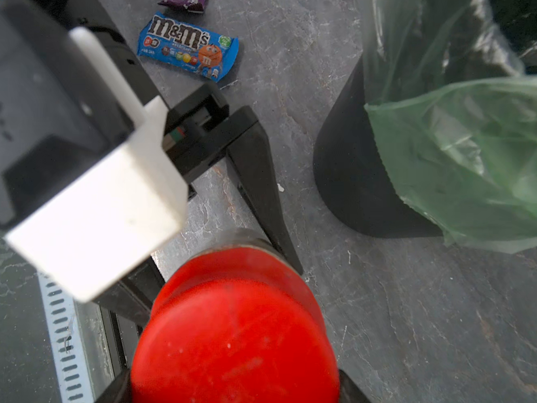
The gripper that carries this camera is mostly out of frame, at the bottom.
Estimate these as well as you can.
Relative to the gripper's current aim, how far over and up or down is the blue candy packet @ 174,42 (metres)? Left by 0.079 m, then up by 0.133 m.
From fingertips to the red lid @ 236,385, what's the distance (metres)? 0.019 m.
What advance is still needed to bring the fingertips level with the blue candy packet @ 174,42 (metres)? 0.351 m.
